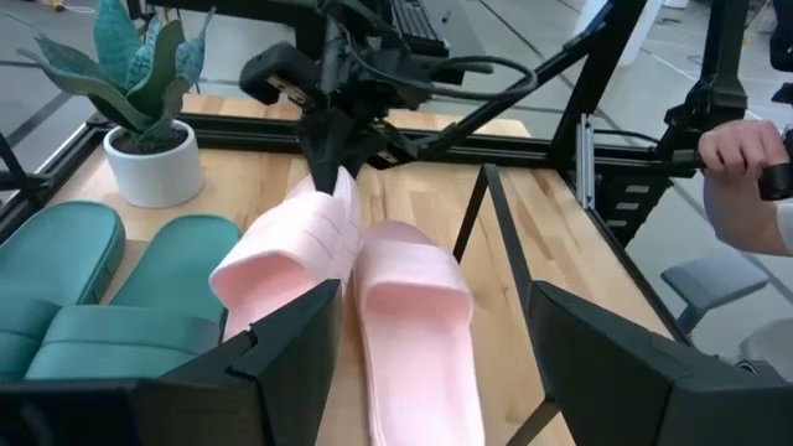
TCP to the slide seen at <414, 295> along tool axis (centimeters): 21
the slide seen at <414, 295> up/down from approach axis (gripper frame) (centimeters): down: 12
